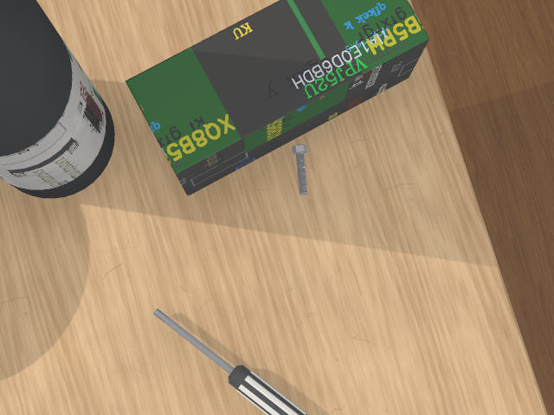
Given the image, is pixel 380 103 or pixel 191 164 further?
pixel 380 103

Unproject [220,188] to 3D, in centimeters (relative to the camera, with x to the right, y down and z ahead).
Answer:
(-4.0, -1.3, 69.5)

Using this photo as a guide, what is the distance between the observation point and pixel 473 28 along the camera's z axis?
1506mm

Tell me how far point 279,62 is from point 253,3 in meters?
0.119

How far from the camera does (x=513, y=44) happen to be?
4.933ft

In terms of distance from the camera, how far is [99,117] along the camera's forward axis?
0.633m

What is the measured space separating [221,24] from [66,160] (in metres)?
0.172

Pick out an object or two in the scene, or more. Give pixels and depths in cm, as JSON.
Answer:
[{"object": "bolt", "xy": [300, 167], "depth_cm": 69.1}]

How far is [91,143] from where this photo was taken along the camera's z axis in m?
0.629

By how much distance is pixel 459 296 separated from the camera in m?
0.687

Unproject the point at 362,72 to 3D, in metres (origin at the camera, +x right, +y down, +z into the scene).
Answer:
(0.052, -0.083, 0.611)

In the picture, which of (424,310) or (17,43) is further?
(424,310)

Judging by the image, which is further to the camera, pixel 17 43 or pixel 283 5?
pixel 283 5

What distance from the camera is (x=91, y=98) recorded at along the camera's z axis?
23.86 inches

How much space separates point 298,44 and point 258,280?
170mm

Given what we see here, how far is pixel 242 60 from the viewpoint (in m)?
0.611

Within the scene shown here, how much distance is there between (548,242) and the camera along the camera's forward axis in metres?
1.463

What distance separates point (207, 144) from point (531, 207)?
96.3 cm
